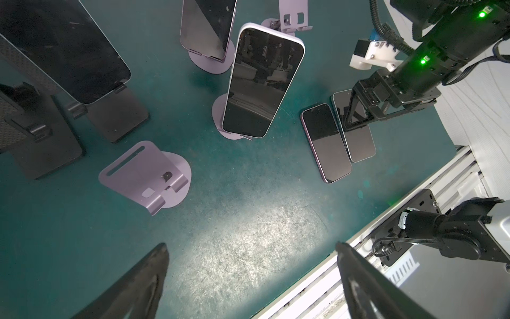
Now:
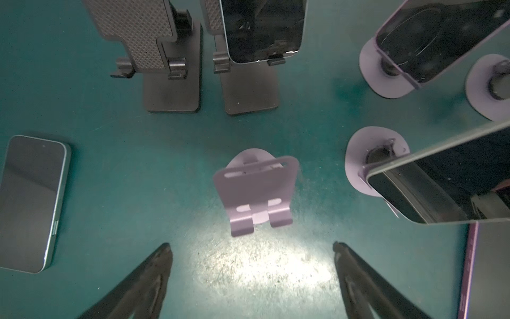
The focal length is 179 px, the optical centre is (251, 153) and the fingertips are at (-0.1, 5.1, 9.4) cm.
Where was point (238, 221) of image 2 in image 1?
[152, 204]
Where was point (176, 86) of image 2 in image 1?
[49, 145]
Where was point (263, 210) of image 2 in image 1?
[165, 186]
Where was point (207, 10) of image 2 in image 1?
[33, 76]
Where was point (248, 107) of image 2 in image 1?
[126, 128]
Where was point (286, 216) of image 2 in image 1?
[183, 180]
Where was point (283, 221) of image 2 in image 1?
[182, 184]
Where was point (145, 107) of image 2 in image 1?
[30, 177]
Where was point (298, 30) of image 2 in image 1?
[116, 60]
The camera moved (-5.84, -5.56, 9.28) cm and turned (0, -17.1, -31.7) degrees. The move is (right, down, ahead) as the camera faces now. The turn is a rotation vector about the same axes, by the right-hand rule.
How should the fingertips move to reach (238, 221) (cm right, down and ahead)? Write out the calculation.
In image 1: (152, 204)
Lens distortion: small
With the camera's turn undone = (152, 204) rotated by (0, 17.1, 31.7) degrees = (201, 159)
Shift in y = 159 − 221 = -62 px
Pixels from centre = 159 − 153 = 6 px
Depth = (focal length × move down − pixels from centre × move ahead) / shift = (179 × (-5.56) − 6 × 9.28) / (-62) = (-995.24 − 55.68) / (-62) = -1050.92 / (-62) = 17.0 cm
Right of the camera ≈ -1.2 cm
Down from the camera ≈ 6.0 cm
From the fingertips = (right, down, depth) − fingertips = (-1.2, 6.0, 17.0) − (-0.1, 5.1, 9.4) = (-1.1, 0.9, 7.6) cm
Between the fingers? no
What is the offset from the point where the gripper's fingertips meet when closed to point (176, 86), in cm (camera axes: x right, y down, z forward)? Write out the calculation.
In image 1: (49, 145)
Lens distortion: small, but non-square pixels can throw off triangulation
Depth ≈ 22.4 cm
Right of the camera ≈ -9.5 cm
Down from the camera ≈ -7.8 cm
From the fingertips = (right, down, depth) − fingertips = (-9.5, -7.8, 22.4) − (-0.1, 5.1, 9.4) = (-9.4, -12.9, 13.0) cm
Between the fingers? no
